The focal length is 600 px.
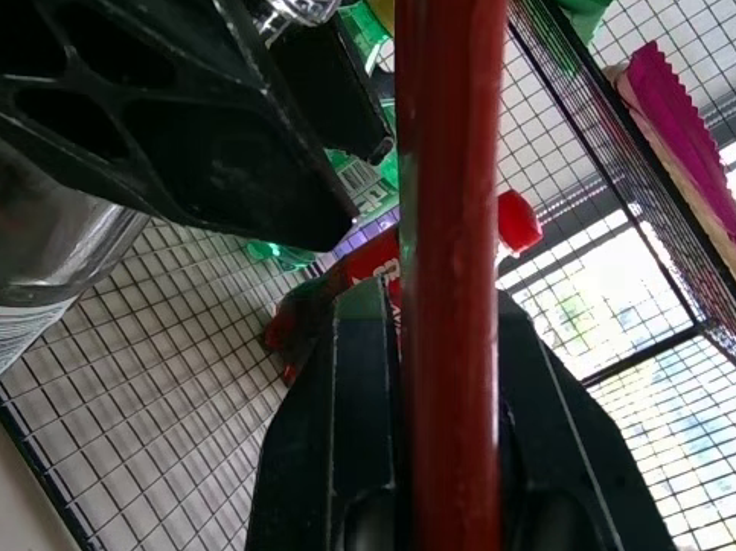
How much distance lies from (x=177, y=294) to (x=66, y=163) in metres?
0.233

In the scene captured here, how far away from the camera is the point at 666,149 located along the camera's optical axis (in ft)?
0.621

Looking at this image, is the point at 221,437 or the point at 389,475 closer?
the point at 389,475

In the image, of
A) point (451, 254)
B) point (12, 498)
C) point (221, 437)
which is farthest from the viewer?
point (221, 437)

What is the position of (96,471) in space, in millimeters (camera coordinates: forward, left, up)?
(203, 92, -67)

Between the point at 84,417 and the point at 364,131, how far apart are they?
0.500ft

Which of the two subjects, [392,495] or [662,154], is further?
[662,154]

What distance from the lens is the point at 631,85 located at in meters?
0.189

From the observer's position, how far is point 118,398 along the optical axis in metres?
0.228

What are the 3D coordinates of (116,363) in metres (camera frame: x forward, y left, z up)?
(0.236, 0.100, -0.035)

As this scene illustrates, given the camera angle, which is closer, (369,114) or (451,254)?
(451,254)

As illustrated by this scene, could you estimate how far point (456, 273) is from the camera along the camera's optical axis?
55 millimetres

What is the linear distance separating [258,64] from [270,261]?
338 mm

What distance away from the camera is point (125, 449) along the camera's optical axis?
218mm

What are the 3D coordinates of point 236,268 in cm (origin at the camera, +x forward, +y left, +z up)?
(35.2, 7.7, 0.5)

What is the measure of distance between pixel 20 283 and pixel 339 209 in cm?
6.2

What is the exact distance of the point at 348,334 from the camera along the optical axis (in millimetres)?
78

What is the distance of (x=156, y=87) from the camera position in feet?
0.196

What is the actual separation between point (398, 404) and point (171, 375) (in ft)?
0.699

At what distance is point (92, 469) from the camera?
0.202 meters

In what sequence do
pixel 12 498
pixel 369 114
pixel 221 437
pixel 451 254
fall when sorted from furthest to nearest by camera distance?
pixel 221 437, pixel 12 498, pixel 369 114, pixel 451 254

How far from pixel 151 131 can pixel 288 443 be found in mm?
37

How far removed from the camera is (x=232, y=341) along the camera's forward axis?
312 mm
